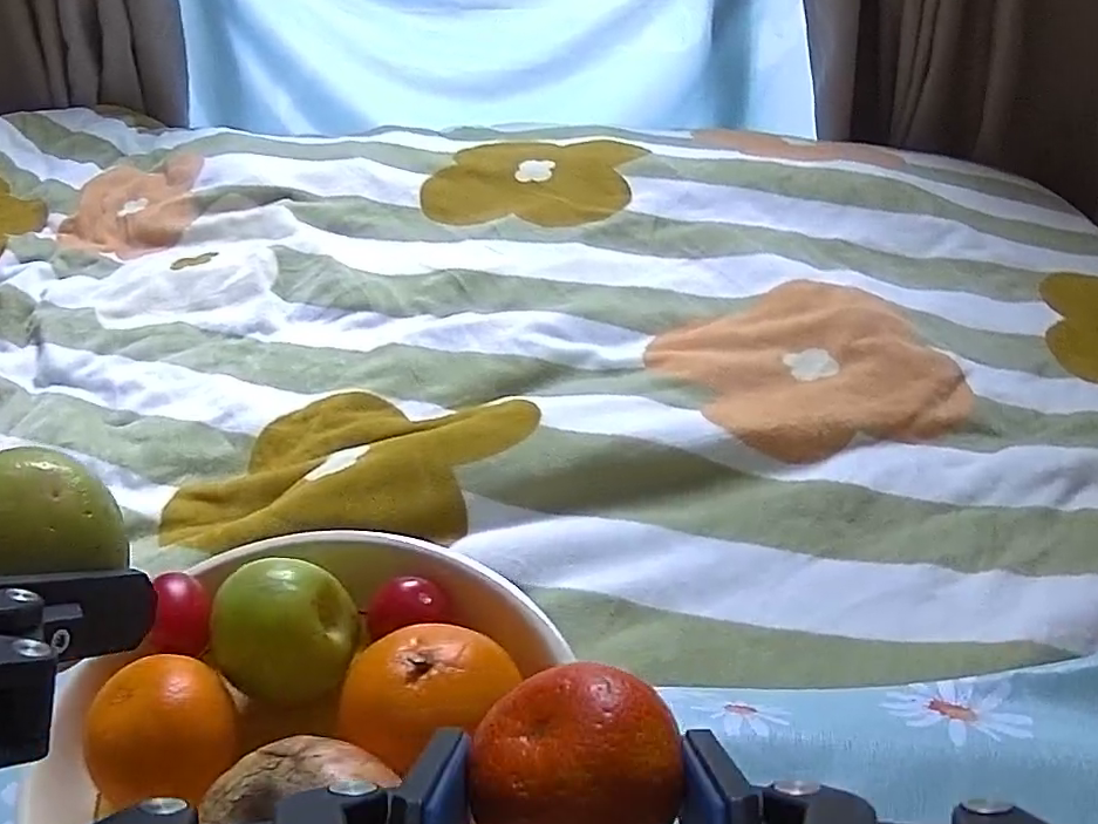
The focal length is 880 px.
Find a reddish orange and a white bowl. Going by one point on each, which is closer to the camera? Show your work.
Reddish orange: at (578, 765), depth ~ 12.3 cm
White bowl: at (58, 792), depth ~ 26.4 cm
Compare the depths: 12.3 < 26.4
Closer to the camera: reddish orange
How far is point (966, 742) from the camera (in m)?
0.294
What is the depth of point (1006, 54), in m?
1.046
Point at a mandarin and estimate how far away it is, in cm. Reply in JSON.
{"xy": [435, 675], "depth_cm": 26.1}
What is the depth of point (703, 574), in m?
0.599
